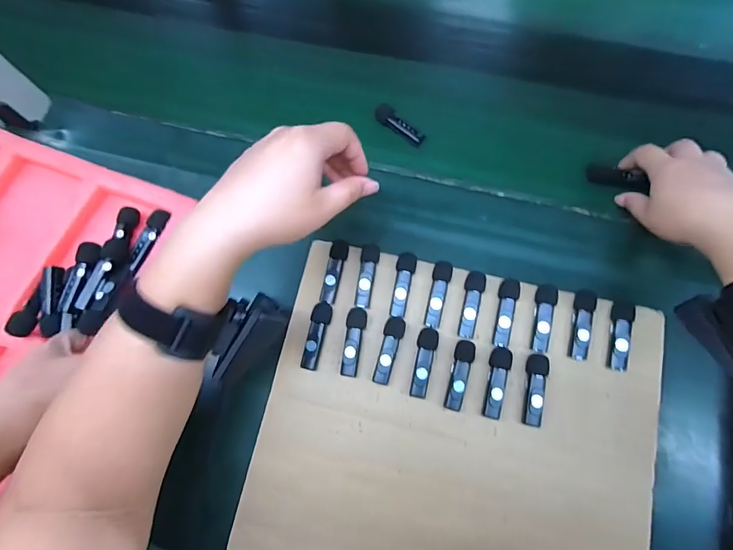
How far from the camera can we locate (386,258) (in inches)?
15.68

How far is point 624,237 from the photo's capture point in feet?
1.320

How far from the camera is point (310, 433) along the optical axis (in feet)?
1.198

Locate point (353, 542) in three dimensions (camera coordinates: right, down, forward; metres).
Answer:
(-0.011, 0.236, 0.346)

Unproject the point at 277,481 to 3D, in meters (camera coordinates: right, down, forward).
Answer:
(-0.081, 0.188, 0.357)

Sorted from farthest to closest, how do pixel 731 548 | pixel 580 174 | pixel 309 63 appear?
pixel 309 63, pixel 580 174, pixel 731 548

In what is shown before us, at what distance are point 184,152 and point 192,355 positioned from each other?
0.290m

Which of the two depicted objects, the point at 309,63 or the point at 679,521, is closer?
the point at 679,521

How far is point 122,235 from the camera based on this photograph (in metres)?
0.375

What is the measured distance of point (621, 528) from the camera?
1.100 feet

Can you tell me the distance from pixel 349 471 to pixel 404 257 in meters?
0.208

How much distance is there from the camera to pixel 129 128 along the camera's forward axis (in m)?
0.451

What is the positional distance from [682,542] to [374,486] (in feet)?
0.856

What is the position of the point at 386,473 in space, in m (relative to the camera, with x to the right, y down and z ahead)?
(0.019, 0.182, 0.360)

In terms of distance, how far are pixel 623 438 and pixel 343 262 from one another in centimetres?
30.5

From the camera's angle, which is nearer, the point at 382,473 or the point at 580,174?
the point at 382,473

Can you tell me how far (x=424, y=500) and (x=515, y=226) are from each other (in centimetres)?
27.9

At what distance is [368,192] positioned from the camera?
11.94 inches

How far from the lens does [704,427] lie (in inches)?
13.90

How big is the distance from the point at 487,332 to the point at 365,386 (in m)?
0.128

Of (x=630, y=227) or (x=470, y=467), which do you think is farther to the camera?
(x=630, y=227)

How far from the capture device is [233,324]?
0.282 metres

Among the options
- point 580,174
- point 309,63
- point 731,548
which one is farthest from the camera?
point 309,63
